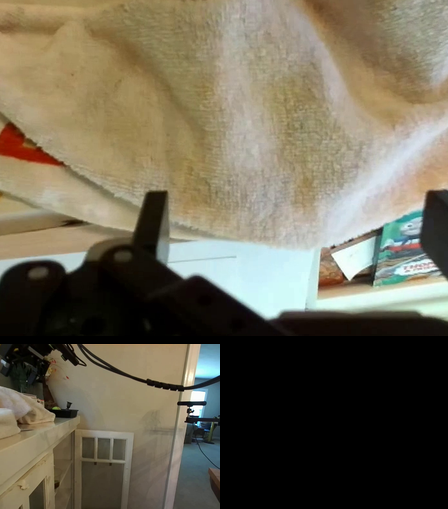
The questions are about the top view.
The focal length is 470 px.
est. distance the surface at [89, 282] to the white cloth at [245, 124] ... 10.3 cm
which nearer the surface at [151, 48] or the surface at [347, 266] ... the surface at [151, 48]
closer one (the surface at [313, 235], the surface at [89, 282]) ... the surface at [89, 282]
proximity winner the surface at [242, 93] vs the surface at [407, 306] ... the surface at [242, 93]
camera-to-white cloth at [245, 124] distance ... 19.7 cm
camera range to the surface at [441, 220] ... 15.0 cm
